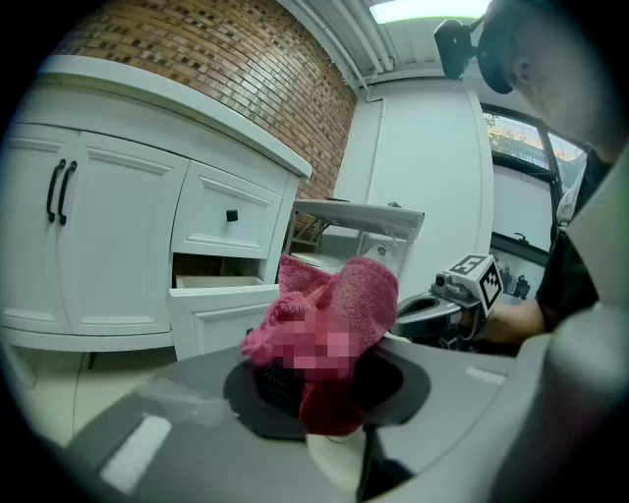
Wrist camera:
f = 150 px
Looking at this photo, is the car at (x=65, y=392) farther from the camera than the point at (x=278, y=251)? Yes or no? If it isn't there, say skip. skip
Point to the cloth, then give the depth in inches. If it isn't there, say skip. (x=363, y=294), 3 in
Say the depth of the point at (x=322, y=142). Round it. Approx. 46 in
